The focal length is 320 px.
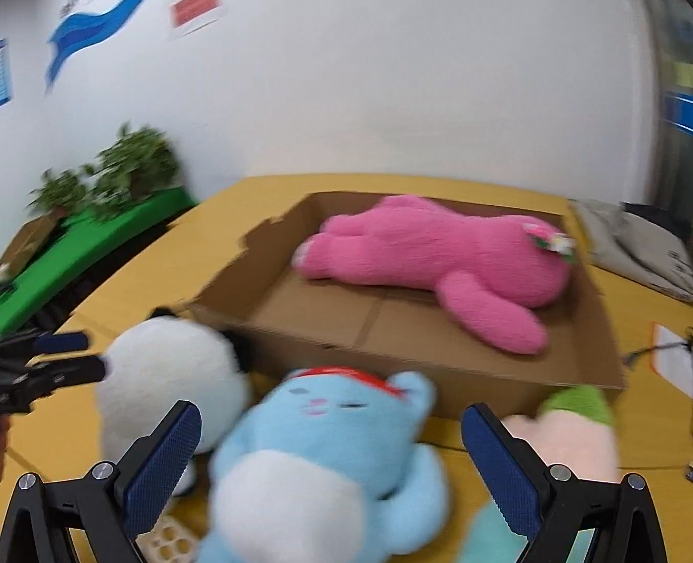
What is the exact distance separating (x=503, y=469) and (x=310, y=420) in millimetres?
156

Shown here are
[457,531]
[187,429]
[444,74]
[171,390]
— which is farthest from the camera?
[444,74]

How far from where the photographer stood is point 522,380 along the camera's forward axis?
21.4 centimetres

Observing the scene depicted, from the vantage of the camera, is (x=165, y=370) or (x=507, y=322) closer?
(x=165, y=370)

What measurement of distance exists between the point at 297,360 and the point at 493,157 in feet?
2.50

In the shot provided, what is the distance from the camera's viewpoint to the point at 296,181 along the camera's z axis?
3.018ft

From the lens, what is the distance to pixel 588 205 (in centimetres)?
59.9

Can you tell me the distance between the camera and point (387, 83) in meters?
0.72

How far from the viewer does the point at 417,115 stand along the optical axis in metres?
0.76

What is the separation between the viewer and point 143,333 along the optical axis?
9.14 inches

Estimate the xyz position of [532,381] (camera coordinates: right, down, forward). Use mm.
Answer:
(149, 75, 212)

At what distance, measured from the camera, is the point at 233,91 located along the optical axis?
85.1cm

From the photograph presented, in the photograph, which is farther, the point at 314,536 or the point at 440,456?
the point at 440,456

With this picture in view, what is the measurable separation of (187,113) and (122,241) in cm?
52.1

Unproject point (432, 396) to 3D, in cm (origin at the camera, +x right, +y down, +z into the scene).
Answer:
(7.7, 9.9, 25.8)

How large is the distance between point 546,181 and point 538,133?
5.37 inches

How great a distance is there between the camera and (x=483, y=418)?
0.09m

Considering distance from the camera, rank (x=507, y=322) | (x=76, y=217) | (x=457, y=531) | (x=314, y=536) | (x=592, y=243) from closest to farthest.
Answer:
(x=314, y=536)
(x=457, y=531)
(x=507, y=322)
(x=592, y=243)
(x=76, y=217)

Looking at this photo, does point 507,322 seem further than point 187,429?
Yes

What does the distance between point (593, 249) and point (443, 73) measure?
0.55 meters

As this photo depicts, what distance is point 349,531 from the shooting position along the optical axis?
0.15 m

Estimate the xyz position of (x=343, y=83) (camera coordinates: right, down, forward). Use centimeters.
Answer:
(-0.2, -55.3, 75.8)

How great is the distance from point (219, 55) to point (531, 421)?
3.824 ft
